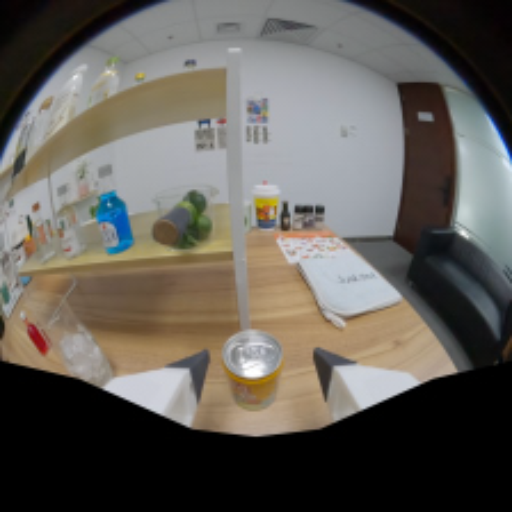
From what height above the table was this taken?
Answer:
24.2 cm.
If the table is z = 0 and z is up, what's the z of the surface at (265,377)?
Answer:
9.0 cm.
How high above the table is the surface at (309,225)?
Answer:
2.0 cm.
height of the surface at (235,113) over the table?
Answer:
28.1 cm.
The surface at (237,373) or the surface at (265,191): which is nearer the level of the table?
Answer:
The surface at (237,373).
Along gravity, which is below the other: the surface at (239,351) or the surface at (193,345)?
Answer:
The surface at (193,345).
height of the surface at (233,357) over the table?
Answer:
9.4 cm.
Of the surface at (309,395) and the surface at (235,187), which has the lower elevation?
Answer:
The surface at (309,395).
